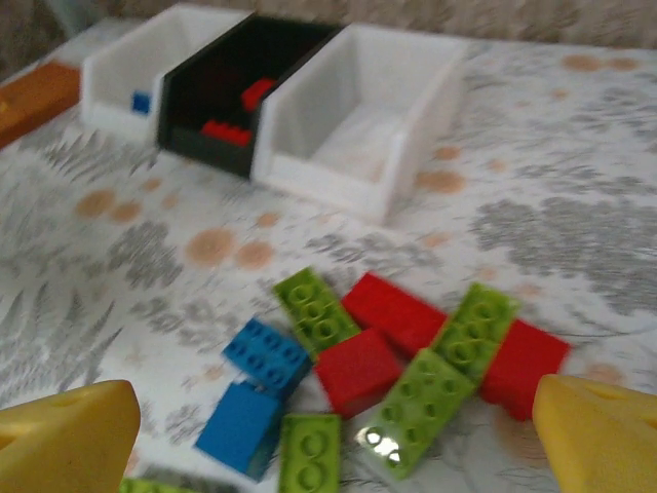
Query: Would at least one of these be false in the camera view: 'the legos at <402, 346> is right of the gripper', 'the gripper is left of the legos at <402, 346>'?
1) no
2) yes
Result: 1)
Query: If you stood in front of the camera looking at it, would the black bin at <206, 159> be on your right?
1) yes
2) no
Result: 1)
